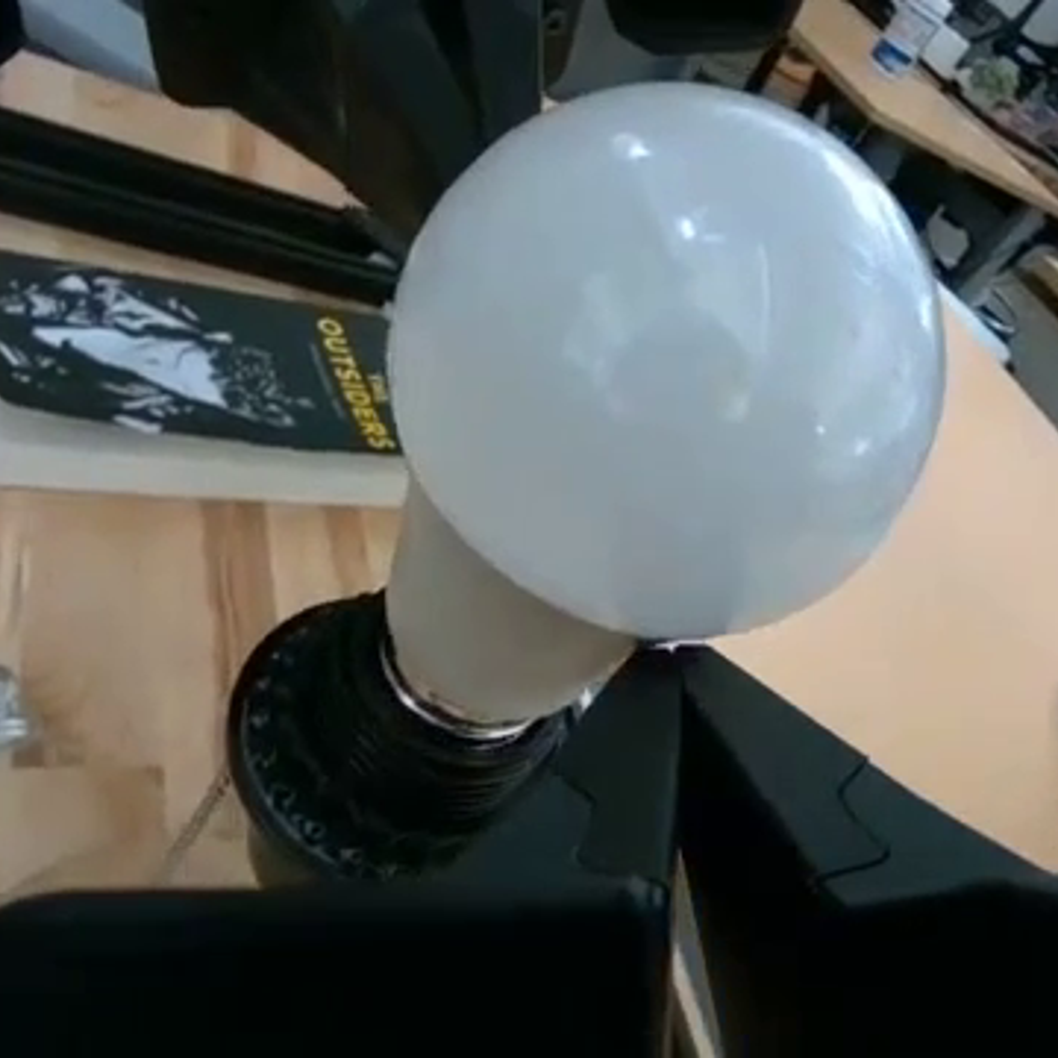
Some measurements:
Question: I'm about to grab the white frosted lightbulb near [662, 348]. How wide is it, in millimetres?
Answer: approx. 61 mm

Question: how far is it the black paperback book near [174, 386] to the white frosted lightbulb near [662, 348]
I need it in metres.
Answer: approx. 0.383 m

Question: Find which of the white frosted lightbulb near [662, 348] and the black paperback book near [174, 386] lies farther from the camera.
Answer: the black paperback book

